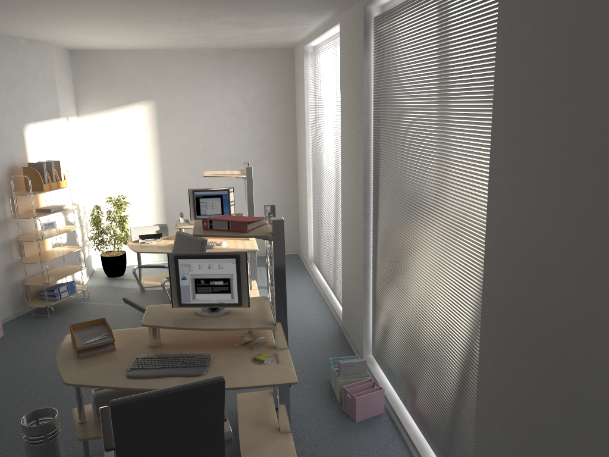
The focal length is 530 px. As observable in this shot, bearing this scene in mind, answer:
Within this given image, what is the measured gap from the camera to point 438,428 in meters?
3.20

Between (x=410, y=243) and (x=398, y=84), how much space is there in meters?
1.06

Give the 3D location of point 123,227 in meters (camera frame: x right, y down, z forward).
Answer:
(-2.45, -0.02, 7.13)

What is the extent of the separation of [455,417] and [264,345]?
47.8 inches

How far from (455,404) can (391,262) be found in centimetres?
123

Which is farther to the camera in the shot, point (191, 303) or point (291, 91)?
point (291, 91)

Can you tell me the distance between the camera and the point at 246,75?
7390mm

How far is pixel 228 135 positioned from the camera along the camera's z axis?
7536 millimetres

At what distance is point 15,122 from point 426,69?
472cm

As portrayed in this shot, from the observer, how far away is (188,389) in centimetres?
229

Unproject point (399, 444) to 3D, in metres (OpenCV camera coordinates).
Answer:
(0.64, 1.44, 3.52)

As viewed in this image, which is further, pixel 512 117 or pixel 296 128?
pixel 296 128

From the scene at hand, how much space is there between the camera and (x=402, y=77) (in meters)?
3.44

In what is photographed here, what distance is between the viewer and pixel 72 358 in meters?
3.26

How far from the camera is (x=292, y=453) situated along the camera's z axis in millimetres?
3243

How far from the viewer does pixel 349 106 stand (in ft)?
14.9

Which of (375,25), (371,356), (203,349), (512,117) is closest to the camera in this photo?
(512,117)

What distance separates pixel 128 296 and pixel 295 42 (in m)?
3.83

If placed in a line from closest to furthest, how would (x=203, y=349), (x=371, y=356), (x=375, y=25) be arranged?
(x=203, y=349)
(x=375, y=25)
(x=371, y=356)

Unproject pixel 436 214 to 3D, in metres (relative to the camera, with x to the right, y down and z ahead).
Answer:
(0.76, -0.08, 3.03)

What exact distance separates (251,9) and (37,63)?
3098 millimetres

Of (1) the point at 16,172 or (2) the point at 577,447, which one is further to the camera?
(1) the point at 16,172

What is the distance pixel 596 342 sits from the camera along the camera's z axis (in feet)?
5.50
